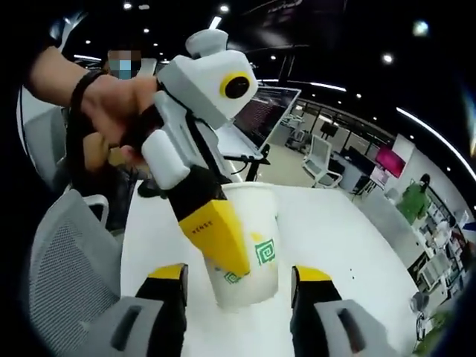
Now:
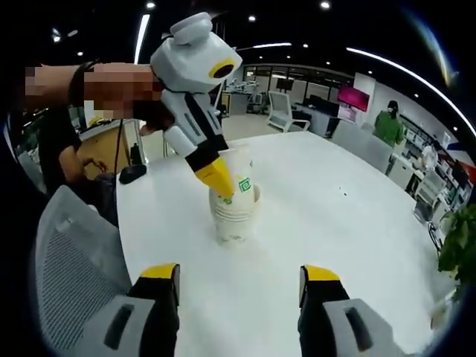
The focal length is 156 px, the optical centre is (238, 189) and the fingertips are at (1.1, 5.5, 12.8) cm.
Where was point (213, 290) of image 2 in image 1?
[207, 346]
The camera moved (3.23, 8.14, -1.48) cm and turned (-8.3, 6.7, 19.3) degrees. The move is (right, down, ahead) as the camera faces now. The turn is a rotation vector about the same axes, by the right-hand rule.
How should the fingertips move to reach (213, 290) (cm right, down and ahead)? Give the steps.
In image 1: (207, 346)
Lens distortion: too large to triangulate
Estimated depth ~ 20.1 cm
Right of the camera ~ -3.9 cm
Down from the camera ~ 15.4 cm
From the fingertips = (right, down, depth) - fingertips = (-3.9, 15.4, 20.1) - (1.1, 5.5, 12.8) = (-5.0, 9.9, 7.3) cm
Between the fingers? no
